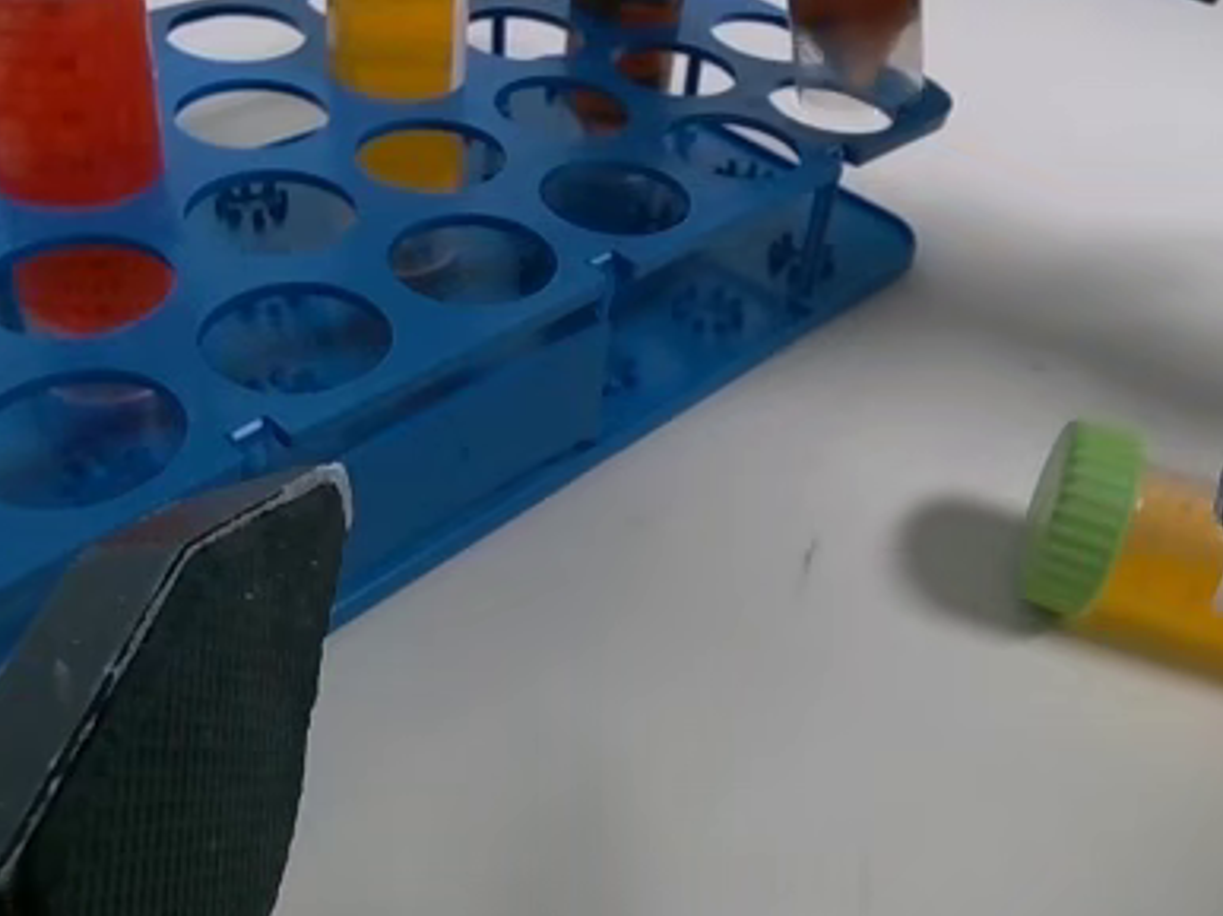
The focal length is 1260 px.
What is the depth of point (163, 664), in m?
0.069
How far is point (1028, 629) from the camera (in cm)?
22.0
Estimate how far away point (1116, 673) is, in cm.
21.4
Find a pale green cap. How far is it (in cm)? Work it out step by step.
Pixel: (1085, 505)
Opposite edges: (1048, 610), (1109, 427)
Size in the image = √((1109 − 1048)² + (610 − 427)²) = 193 px
True size ≈ 3.4 cm
Depth = focal length × true size / size in the image = 1260 × 3.4 / 193 = 22.2 cm
